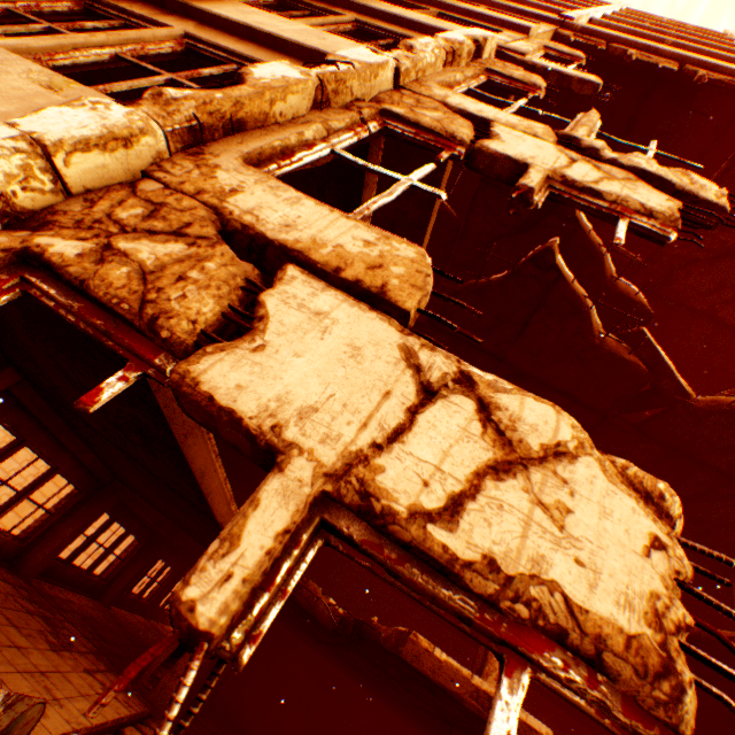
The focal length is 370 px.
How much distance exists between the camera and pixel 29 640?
593 cm

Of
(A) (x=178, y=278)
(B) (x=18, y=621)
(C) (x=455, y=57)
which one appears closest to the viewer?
(A) (x=178, y=278)

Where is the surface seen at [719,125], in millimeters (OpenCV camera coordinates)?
(10117, -6948, 10562)

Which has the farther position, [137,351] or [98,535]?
[98,535]

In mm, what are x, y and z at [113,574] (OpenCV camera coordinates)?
(-8782, 7157, 12688)

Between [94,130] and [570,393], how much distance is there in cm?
878

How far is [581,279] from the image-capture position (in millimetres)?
8781

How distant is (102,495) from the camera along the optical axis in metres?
9.80

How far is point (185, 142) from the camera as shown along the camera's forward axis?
76.4 inches

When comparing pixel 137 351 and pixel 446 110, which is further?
pixel 446 110

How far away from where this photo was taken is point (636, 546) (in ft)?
3.28

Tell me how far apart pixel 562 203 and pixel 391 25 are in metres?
4.69

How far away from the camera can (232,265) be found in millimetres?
1461

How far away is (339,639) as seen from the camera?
7.25 metres

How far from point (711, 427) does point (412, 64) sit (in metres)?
8.08

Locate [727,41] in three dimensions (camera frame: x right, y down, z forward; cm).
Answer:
(1318, -1192, 1345)

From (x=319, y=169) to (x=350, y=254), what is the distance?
332 cm

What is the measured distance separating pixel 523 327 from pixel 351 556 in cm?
770

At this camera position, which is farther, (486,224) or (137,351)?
(486,224)

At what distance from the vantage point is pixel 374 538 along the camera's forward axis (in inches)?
37.4

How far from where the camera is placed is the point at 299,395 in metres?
1.12

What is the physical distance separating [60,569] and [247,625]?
1342 centimetres

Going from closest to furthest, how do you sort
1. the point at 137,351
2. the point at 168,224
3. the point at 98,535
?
the point at 137,351
the point at 168,224
the point at 98,535
